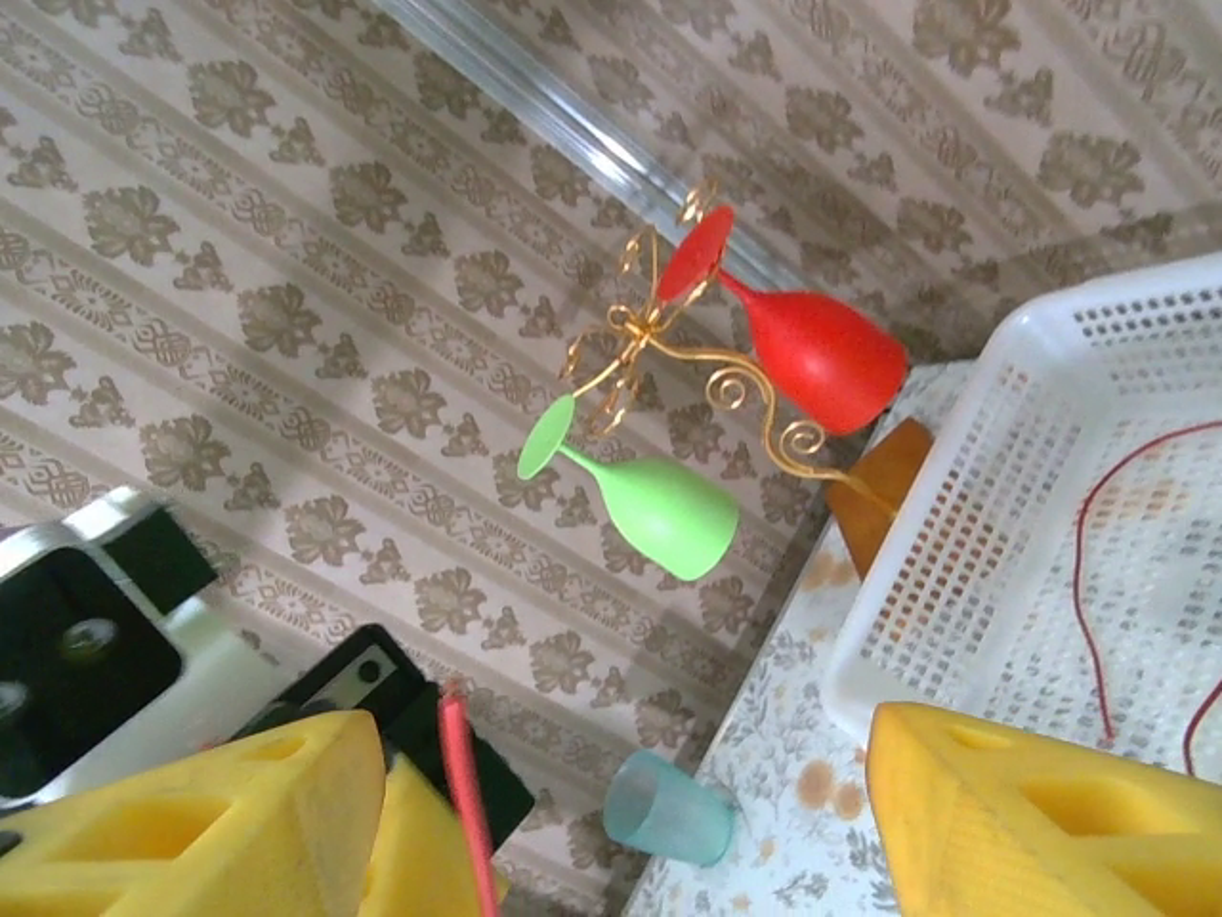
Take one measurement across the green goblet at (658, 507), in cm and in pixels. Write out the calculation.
Real size ~ 18.2 cm
Opposite edges: (535, 428), (726, 551)
Apparent size = sqrt((726 - 535)**2 + (551 - 428)**2) = 227 px
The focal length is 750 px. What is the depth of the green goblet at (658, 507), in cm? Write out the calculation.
Depth = focal length * real size / apparent size = 750 * 18.2 / 227 = 60.1 cm
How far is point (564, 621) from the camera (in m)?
0.767
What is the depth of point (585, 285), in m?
0.767
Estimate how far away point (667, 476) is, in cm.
59.5
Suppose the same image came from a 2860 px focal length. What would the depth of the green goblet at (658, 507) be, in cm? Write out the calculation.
Depth = focal length * real size / apparent size = 2860 * 18.2 / 227 = 229.3 cm
